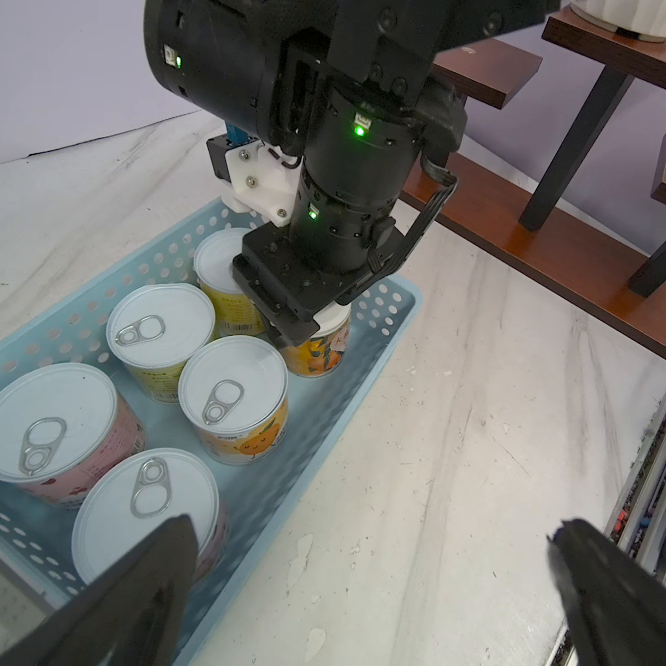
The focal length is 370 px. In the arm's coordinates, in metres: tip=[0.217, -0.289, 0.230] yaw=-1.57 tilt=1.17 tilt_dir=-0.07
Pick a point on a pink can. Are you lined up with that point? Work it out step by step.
Pink can: pixel (144, 507)
Spot straight below the gripper: (328, 614)
Offset right in the image ≈ -0.116 m
Offset up in the image ≈ 0.043 m
Image right, in the arm's axes = (cos(yaw), sin(yaw)) = (cos(-1.57), sin(-1.57)) = (0.001, -1.000)
Image up, in the arm's axes = (-sin(yaw), cos(yaw)) = (1.000, 0.001)
Move = offset right × image right + offset up × image up = -0.116 × (0.001, -1.000) + 0.043 × (1.000, 0.001) = (0.043, 0.116) m
New position = tip + move = (0.217, -0.289) + (0.043, 0.116) = (0.260, -0.173) m
Length of the move = √(0.043² + 0.116²) = 0.124 m
Lined up (within 0.02 m)? 0.124 ≥ 0.02, so no
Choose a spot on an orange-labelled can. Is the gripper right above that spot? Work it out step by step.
Orange-labelled can: pixel (321, 348)
Spot straight below the gripper: (328, 614)
Offset right in the image ≈ -0.025 m
Offset up in the image ≈ 0.167 m
Image right, in the arm's axes = (cos(yaw), sin(yaw)) = (cos(-1.57), sin(-1.57)) = (0.001, -1.000)
Image up, in the arm's axes = (-sin(yaw), cos(yaw)) = (1.000, 0.001)
Move = offset right × image right + offset up × image up = -0.025 × (0.001, -1.000) + 0.167 × (1.000, 0.001) = (0.167, 0.025) m
New position = tip + move = (0.217, -0.289) + (0.167, 0.025) = (0.384, -0.264) m
Length of the move = √(0.167² + 0.025²) = 0.169 m
Lined up (within 0.02 m)? 0.169 ≥ 0.02, so no
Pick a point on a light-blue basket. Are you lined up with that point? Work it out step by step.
Light-blue basket: pixel (45, 341)
Spot straight below the gripper: (328, 614)
Offset right in the image ≈ -0.212 m
Offset up in the image ≈ 0.136 m
Image right, in the arm's axes = (cos(yaw), sin(yaw)) = (cos(-1.57), sin(-1.57)) = (0.001, -1.000)
Image up, in the arm's axes = (-sin(yaw), cos(yaw)) = (1.000, 0.001)
Move = offset right × image right + offset up × image up = -0.212 × (0.001, -1.000) + 0.136 × (1.000, 0.001) = (0.136, 0.212) m
New position = tip + move = (0.217, -0.289) + (0.136, 0.212) = (0.353, -0.077) m
Length of the move = √(0.136² + 0.212²) = 0.252 m
Lined up (within 0.02 m)? 0.252 ≥ 0.02, so no
